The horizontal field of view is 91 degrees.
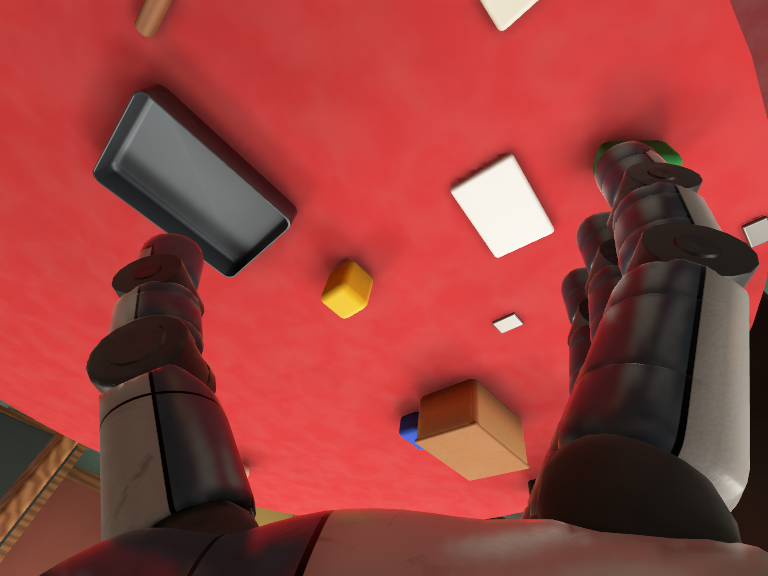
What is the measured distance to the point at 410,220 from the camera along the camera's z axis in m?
0.375

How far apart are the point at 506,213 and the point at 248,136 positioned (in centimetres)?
24.3

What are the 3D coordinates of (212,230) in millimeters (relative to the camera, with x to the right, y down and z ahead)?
(-188, -63, 417)

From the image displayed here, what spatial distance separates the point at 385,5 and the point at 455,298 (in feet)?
0.917

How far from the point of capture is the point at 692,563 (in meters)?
0.030

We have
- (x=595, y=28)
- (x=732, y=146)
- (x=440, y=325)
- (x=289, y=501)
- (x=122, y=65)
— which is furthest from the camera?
(x=289, y=501)

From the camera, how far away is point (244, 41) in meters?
0.293

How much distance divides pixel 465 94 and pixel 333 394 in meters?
0.465

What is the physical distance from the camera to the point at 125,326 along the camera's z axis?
3.67 inches

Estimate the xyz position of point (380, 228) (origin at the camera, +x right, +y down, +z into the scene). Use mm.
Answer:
(-4, -60, 386)

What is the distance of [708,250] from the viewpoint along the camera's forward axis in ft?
0.217

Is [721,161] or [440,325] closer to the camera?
[721,161]

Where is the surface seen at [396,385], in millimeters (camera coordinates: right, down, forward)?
(18, 144, 561)

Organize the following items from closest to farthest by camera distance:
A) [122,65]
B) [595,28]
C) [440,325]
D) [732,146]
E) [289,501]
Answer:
1. [595,28]
2. [732,146]
3. [122,65]
4. [440,325]
5. [289,501]

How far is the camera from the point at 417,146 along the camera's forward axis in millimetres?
326

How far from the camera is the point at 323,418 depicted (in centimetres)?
65.6

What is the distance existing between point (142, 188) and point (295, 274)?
0.583 feet

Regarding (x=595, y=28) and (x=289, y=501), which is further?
(x=289, y=501)

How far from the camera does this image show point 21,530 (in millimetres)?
2549

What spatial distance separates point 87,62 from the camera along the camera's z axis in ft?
1.051

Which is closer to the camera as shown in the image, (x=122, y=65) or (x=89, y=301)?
(x=122, y=65)

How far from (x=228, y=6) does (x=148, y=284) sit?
272mm

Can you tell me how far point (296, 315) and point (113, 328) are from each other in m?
0.398
